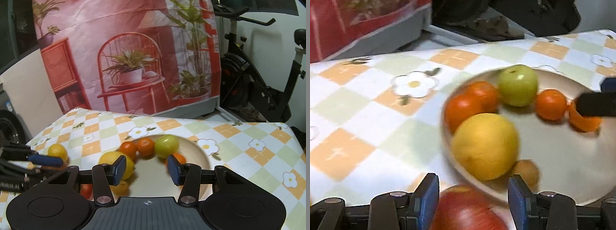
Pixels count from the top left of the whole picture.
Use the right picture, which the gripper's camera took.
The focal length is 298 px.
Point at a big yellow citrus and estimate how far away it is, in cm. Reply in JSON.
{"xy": [484, 146], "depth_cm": 23.4}
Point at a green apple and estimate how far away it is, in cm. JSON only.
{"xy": [516, 84], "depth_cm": 32.0}
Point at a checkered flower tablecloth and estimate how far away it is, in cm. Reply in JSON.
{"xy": [319, 121], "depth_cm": 30.8}
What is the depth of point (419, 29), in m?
1.333
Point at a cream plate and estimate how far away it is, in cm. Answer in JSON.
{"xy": [577, 160], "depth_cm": 28.9}
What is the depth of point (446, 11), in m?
1.390
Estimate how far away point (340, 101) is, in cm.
33.7
